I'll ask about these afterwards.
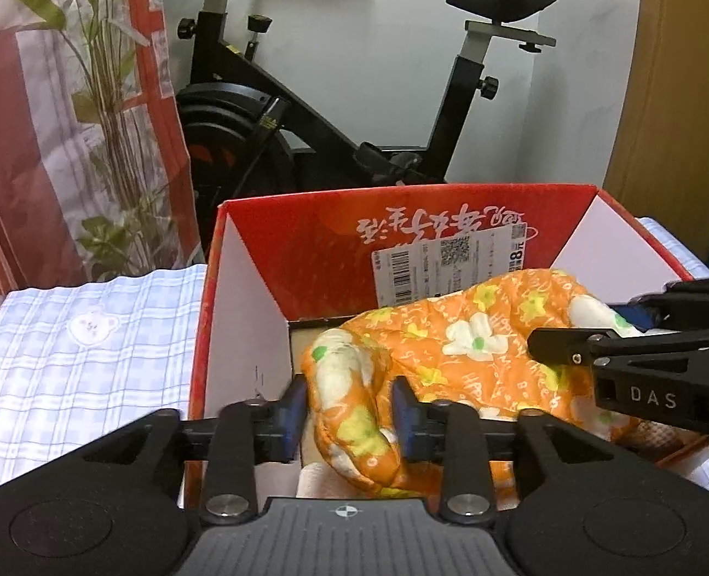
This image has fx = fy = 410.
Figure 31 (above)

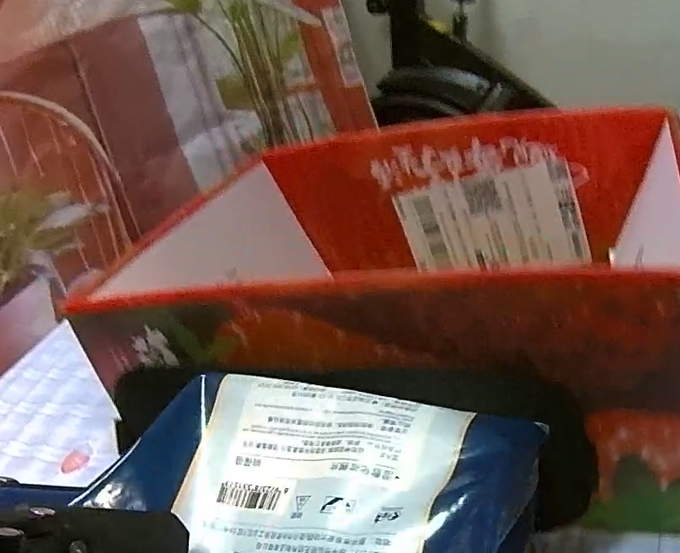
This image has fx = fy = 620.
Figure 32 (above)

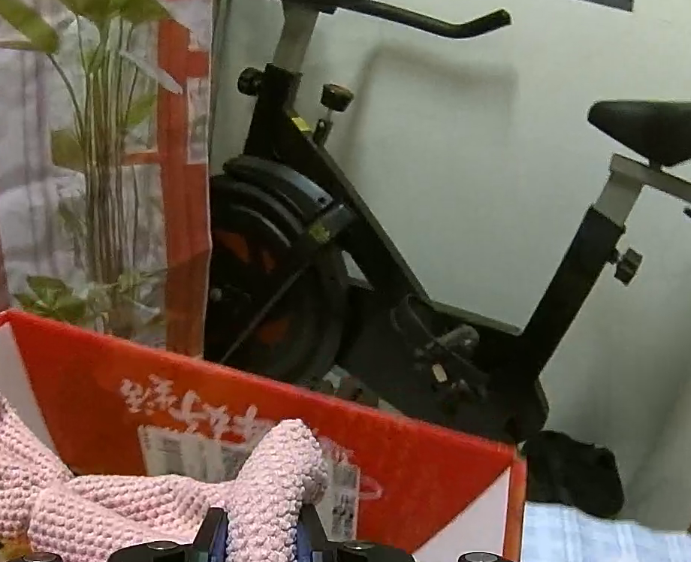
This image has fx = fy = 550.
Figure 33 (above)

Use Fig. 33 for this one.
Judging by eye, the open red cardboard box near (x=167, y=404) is 10.9 inches from the camera.
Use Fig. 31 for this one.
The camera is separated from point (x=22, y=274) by 16.1 inches.
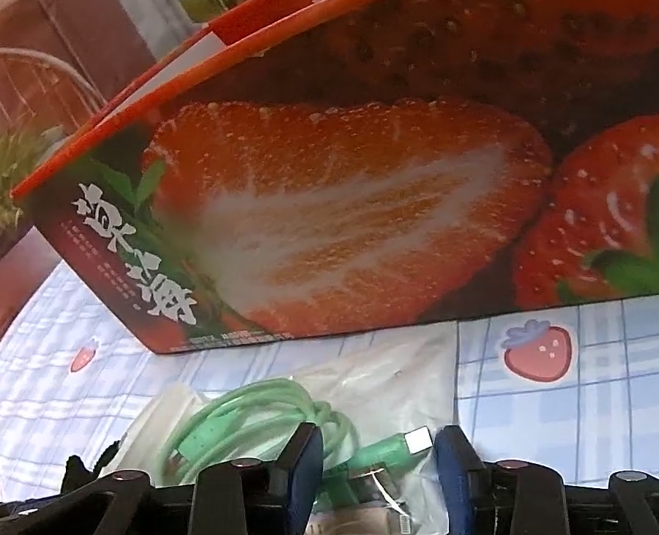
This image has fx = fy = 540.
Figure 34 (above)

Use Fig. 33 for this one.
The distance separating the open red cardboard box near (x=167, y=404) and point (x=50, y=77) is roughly 21.5 inches.
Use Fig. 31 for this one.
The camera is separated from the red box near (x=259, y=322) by 10.0 inches.
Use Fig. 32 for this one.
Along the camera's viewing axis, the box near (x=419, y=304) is 8.6 inches out.
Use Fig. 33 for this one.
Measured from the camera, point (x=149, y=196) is 32.2 inches away.
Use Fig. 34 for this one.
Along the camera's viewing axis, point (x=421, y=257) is 7.3 inches out.
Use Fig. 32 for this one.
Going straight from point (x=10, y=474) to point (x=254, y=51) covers 27.3 inches.
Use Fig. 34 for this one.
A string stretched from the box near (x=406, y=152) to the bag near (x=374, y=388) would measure 3.1 inches.
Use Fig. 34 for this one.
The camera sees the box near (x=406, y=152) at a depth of 6.2 inches.
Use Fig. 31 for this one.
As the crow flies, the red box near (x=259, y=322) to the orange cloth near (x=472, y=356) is 5.2 inches.
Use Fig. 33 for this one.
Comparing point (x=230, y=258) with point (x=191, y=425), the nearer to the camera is point (x=191, y=425).
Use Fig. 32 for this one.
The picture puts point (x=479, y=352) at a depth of 8.5 inches.
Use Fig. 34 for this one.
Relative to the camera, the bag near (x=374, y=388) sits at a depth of 7.1 inches.
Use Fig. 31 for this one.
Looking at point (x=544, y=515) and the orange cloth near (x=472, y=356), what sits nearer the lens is point (x=544, y=515).
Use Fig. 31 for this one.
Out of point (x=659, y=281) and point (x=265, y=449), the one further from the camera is point (x=659, y=281).
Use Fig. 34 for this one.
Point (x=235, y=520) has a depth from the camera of 3.0 inches.
